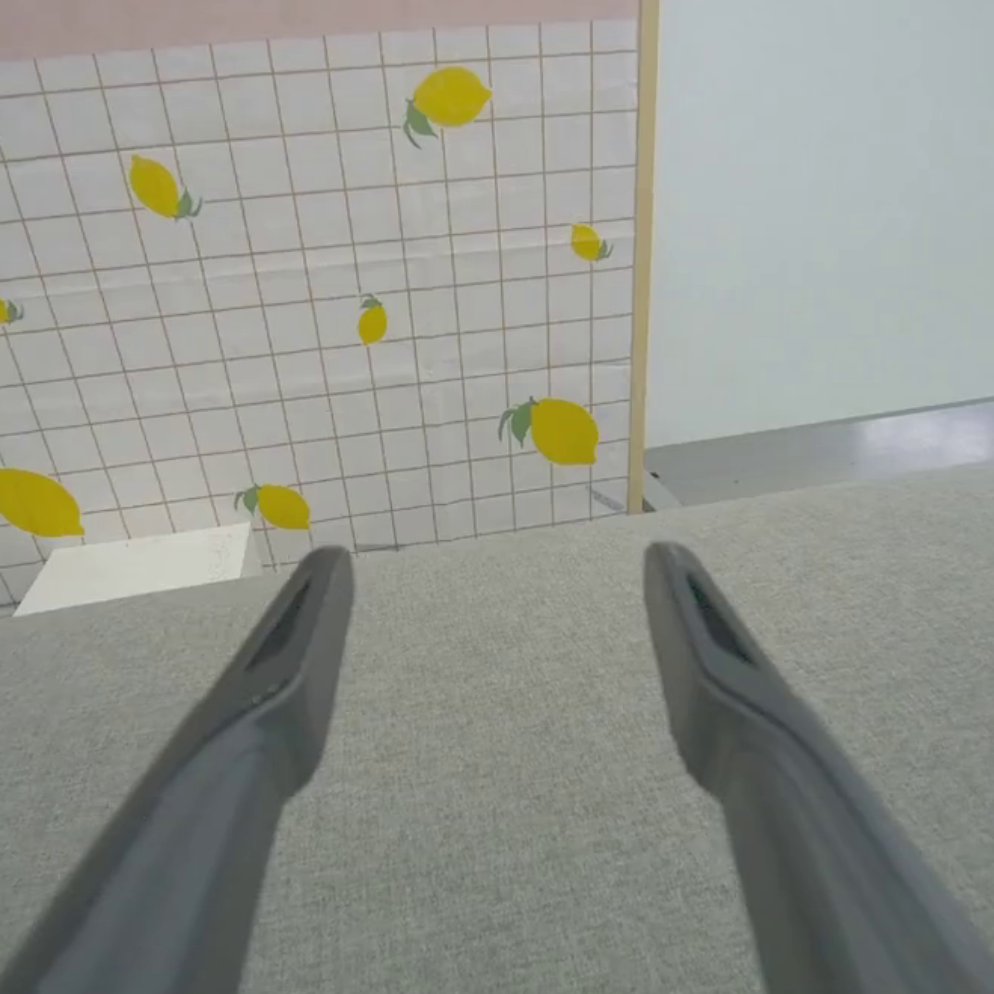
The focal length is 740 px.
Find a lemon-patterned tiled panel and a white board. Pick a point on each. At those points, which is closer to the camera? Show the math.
Lemon-patterned tiled panel: pixel (109, 300), depth ≈ 73.2 cm
White board: pixel (954, 198), depth ≈ 103.8 cm
Depths: 73.2 < 103.8
Answer: lemon-patterned tiled panel
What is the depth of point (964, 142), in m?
1.002
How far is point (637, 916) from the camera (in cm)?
17.9
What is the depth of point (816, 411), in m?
1.162
